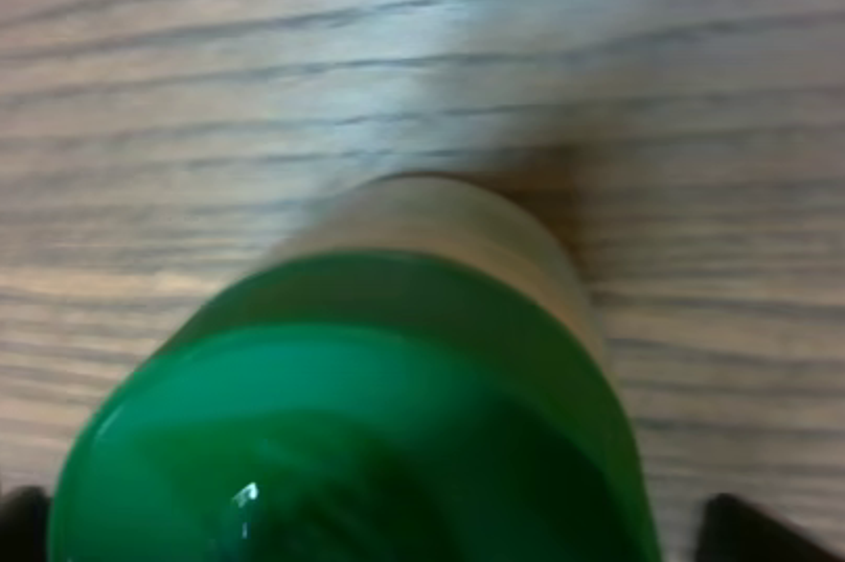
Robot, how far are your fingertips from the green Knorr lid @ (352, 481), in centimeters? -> 3
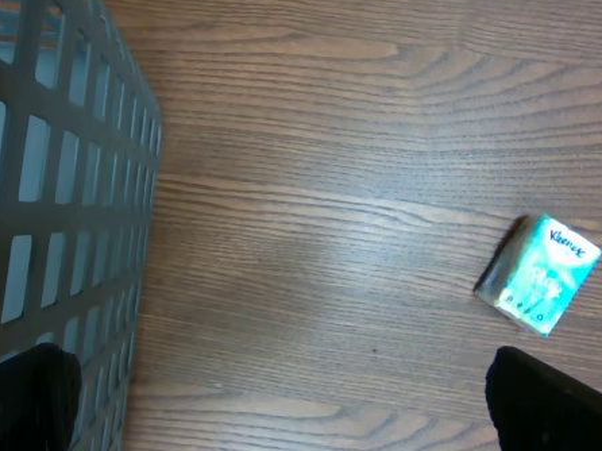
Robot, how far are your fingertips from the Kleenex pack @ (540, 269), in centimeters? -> 28
